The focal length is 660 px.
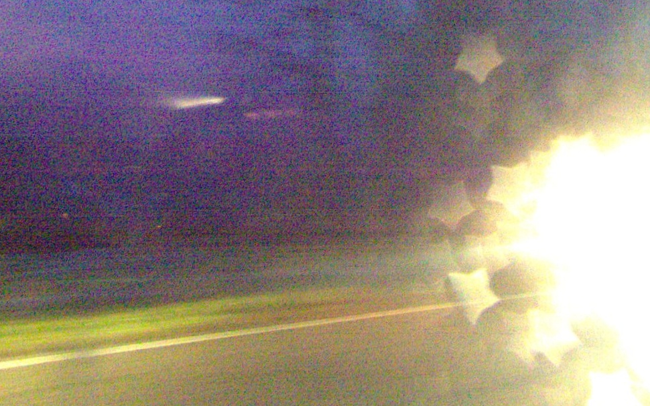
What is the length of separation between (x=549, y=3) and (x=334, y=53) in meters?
7.17

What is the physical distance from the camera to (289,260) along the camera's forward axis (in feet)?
34.2

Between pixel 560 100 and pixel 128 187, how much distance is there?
28.1 metres

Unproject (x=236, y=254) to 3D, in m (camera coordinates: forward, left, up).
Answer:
(11.53, 1.48, -0.83)

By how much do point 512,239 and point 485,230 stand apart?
2.41 m

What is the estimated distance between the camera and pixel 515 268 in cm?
799

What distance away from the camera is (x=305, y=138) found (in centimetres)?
1870

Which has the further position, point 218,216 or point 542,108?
point 542,108

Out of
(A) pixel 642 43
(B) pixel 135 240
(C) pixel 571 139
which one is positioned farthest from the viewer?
(A) pixel 642 43

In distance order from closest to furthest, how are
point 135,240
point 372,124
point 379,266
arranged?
point 379,266 → point 135,240 → point 372,124

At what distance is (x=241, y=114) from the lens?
63.3 ft

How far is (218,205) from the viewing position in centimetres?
1758

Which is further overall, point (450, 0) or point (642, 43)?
point (642, 43)

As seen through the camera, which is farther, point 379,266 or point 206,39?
point 206,39

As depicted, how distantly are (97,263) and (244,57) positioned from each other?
6851 mm

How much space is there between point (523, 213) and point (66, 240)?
36.4ft

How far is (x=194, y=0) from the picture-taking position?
58.4ft

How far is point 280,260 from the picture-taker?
1031cm

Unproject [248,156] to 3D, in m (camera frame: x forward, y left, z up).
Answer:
(19.24, 2.14, 1.29)

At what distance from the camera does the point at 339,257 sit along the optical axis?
10698 mm

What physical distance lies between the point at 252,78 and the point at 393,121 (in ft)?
12.2

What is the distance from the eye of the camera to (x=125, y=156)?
29659 millimetres

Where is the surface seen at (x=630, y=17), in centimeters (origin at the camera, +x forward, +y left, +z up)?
(4998, -2456, 1433)
